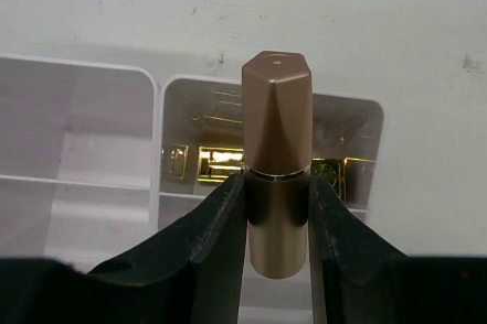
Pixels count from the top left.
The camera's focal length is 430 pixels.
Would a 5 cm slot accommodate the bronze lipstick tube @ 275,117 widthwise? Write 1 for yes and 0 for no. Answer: 1
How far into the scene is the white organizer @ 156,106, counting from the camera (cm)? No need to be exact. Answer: approx. 17 cm
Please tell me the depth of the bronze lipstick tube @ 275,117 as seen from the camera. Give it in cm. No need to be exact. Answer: approx. 12 cm
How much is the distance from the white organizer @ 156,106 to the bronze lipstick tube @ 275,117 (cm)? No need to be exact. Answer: approx. 8 cm
